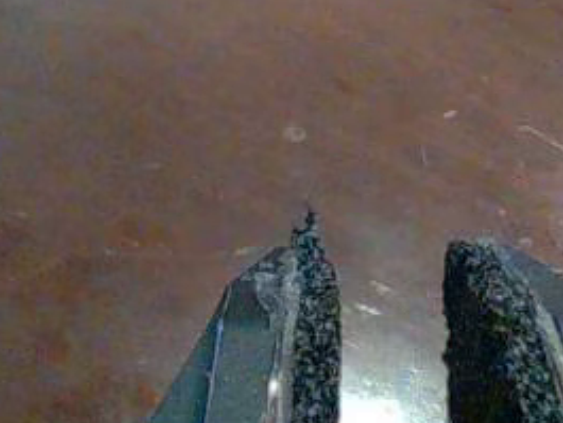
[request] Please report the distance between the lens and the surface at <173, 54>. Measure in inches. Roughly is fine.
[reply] Its depth is about 9 inches.
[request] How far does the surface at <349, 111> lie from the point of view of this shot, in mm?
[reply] The surface at <349, 111> sits about 220 millimetres away.
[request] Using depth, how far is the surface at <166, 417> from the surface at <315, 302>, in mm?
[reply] I get 20 millimetres.
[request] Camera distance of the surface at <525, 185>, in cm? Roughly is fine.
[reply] It's roughly 20 centimetres from the lens.
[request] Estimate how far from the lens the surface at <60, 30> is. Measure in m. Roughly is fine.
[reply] About 0.23 metres from the camera.
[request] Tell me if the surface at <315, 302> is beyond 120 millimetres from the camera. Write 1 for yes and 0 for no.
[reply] 0
